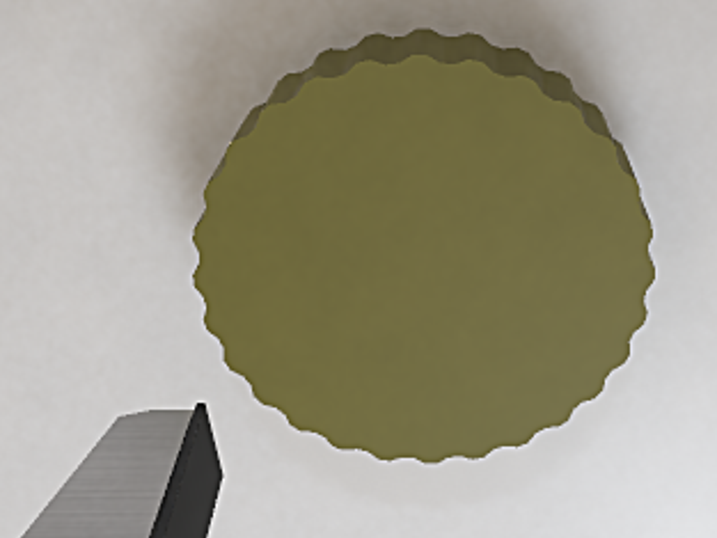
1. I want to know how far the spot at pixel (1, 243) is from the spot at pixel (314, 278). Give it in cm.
Around 4.5 cm.
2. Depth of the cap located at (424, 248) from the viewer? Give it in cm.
12.3 cm from the camera.
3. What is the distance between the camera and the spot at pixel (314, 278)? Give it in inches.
Looks like 5.0 in.
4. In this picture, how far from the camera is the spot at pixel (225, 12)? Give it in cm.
Estimated at 12.4 cm.
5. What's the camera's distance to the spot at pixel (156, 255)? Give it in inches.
5.6 in or so.
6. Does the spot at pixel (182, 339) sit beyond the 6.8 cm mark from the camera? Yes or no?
Yes.
